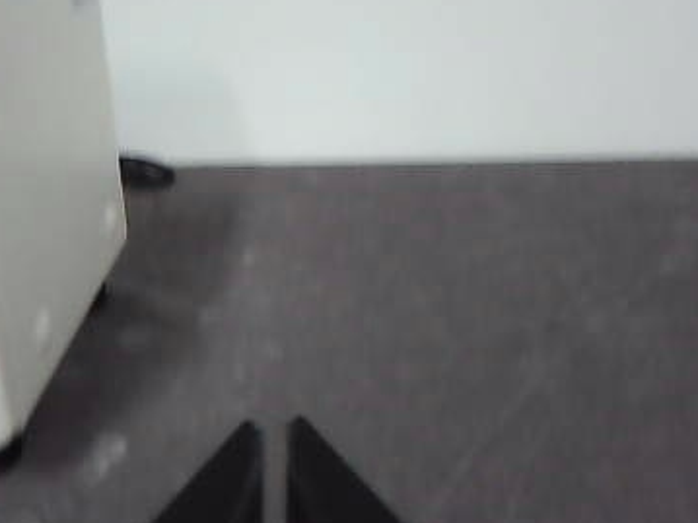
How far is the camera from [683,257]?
568 millimetres

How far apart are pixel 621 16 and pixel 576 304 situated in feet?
0.929

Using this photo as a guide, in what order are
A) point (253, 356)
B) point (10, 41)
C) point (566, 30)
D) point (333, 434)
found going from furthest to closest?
point (566, 30) → point (253, 356) → point (333, 434) → point (10, 41)

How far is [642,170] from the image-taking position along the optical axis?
2.365ft

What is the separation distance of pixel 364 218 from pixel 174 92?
201mm

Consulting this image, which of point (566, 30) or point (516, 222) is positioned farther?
point (566, 30)

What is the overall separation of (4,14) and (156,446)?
191mm

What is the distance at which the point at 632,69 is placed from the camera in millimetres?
704

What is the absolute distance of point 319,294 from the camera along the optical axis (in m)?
0.519

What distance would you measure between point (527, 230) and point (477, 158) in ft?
0.474

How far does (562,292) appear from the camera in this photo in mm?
524

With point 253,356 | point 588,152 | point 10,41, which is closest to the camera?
point 10,41

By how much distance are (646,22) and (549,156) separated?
0.405 ft

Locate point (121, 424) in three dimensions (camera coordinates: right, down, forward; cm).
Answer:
(-10.4, 7.5, 39.5)

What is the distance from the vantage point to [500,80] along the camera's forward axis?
2.315 ft

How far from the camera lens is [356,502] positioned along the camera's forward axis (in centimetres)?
9.7

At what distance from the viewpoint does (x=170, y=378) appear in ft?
1.419

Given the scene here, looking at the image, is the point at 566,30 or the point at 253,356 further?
the point at 566,30

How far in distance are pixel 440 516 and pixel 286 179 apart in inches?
15.71

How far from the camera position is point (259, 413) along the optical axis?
40.6 centimetres

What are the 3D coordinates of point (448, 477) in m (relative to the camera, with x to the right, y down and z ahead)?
(0.040, 0.089, 0.368)

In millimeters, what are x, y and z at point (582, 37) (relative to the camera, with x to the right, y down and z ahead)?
(178, -173, 691)
